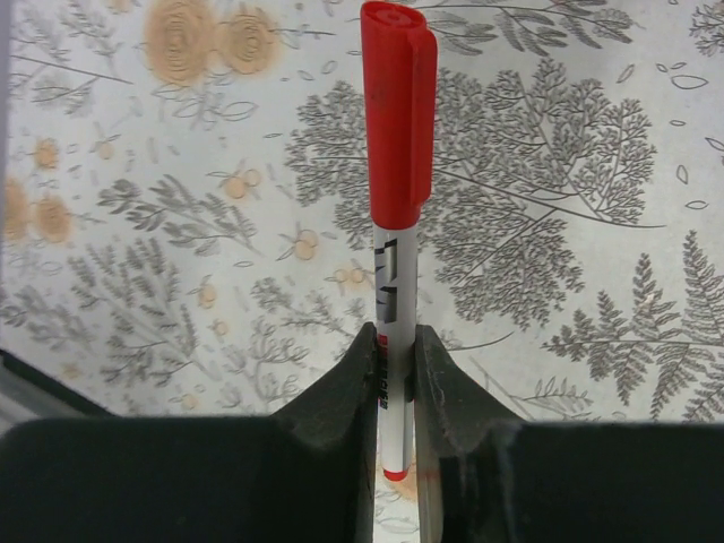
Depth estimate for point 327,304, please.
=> 0.239 m
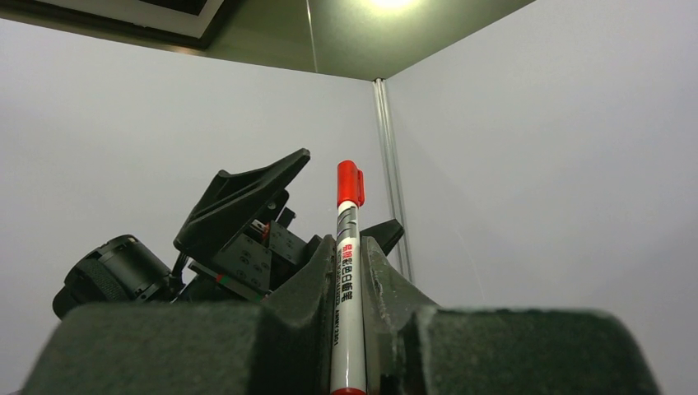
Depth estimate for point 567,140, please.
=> 0.677 m
